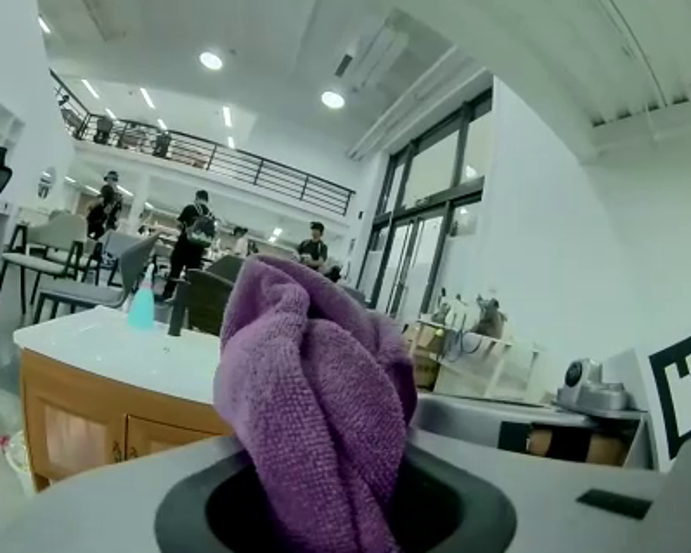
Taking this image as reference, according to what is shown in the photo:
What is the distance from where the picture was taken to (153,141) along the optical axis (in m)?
4.795

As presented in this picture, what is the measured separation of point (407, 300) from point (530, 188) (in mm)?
2447

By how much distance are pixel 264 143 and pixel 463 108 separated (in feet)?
14.173

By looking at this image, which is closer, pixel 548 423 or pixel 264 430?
pixel 264 430

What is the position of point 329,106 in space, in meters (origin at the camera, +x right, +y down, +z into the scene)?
(-0.304, -3.795, 5.309)

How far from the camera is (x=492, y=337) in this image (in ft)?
5.119

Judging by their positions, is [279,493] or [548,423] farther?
[548,423]

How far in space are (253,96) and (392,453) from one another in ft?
22.603

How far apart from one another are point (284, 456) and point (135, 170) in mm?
6844

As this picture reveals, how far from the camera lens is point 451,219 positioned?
12.423 feet

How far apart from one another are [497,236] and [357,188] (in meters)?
4.537

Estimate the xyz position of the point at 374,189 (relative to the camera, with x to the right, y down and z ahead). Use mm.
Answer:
(683, -1991, 5879)

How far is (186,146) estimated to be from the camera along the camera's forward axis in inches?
202.41

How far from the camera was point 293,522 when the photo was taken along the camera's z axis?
5.7 cm

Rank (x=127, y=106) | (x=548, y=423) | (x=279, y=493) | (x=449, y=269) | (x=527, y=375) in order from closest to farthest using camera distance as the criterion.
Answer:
(x=279, y=493), (x=548, y=423), (x=527, y=375), (x=449, y=269), (x=127, y=106)

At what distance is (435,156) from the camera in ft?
14.717

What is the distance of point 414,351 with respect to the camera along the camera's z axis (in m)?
2.461

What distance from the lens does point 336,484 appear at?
0.059 meters

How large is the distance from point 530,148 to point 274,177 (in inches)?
203.87

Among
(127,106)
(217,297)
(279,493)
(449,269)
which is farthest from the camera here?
(127,106)

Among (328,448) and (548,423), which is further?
(548,423)

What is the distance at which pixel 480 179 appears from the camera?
326.2 centimetres

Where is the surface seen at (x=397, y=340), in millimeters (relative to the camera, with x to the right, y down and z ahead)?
(22, 27, 109)
